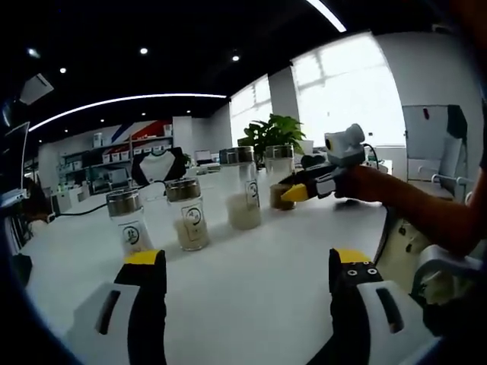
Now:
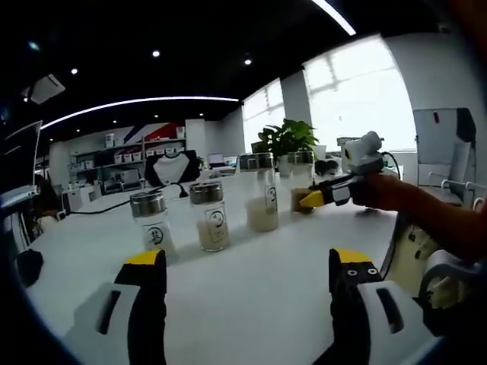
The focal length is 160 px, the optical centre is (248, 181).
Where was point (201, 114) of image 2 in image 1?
[188, 111]
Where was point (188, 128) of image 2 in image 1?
[175, 126]
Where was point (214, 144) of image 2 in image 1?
[202, 141]
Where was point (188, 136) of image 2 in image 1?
[175, 133]
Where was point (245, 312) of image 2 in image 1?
[221, 316]
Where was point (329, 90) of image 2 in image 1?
[318, 86]
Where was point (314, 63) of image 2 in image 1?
[303, 59]
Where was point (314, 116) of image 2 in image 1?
[302, 112]
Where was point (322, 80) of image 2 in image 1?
[310, 76]
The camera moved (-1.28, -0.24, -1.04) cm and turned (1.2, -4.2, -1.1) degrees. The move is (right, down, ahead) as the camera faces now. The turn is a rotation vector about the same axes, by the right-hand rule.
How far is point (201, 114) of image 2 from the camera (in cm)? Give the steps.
Same point in image 1: (188, 111)
Lens distortion: too large to triangulate
Depth by eye ≈ 511.0 cm
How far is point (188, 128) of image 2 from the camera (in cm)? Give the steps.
Same point in image 1: (175, 126)
Lens distortion: too large to triangulate
Depth by eye ≈ 495.5 cm
